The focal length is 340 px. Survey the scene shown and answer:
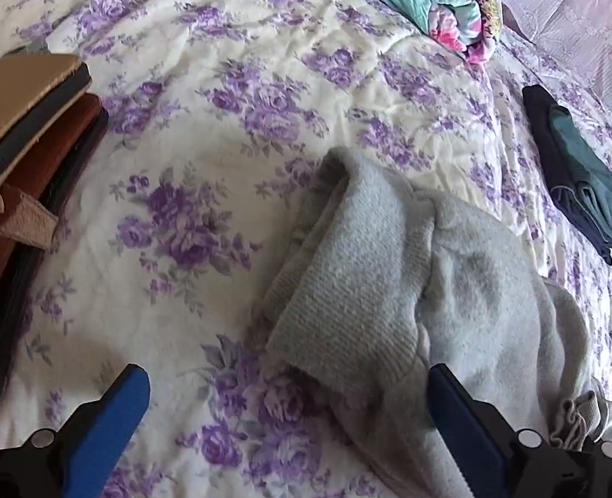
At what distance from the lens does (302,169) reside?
7.05 inches

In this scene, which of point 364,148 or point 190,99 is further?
point 364,148

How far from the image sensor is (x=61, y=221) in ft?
0.381

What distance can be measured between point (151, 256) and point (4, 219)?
0.065 m

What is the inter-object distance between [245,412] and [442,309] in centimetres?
8.6

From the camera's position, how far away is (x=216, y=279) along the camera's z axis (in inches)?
5.30

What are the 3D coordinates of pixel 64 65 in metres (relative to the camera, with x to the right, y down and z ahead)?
(-0.106, -0.086, 0.104)

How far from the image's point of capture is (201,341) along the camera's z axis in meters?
0.123

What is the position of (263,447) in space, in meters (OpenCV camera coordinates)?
(-0.017, 0.080, 0.117)

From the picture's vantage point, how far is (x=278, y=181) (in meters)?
0.168

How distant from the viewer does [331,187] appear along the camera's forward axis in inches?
6.94

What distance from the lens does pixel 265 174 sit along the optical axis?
16.7cm

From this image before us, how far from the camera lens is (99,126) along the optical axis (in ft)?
0.440

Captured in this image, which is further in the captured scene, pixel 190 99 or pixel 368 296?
pixel 190 99

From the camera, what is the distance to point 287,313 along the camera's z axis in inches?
4.32

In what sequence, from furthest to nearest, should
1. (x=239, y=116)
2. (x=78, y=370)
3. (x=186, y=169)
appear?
(x=239, y=116) > (x=186, y=169) > (x=78, y=370)

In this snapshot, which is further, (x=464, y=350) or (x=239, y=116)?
(x=239, y=116)

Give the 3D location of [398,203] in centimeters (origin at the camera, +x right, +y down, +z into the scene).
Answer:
(3.8, -1.9, 13.3)

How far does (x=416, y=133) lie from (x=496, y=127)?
16.8 cm

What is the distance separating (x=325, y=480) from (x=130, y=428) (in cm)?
8.8

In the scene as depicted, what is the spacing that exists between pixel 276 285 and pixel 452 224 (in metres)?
0.081

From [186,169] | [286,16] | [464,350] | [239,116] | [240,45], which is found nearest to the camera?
[464,350]

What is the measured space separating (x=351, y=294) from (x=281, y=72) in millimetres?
167
